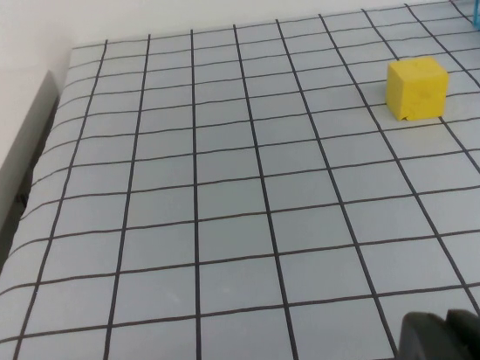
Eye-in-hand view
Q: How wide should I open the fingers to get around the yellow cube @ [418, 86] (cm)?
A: ~4.8 centimeters.
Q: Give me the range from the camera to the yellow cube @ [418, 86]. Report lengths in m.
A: ~0.423 meters.
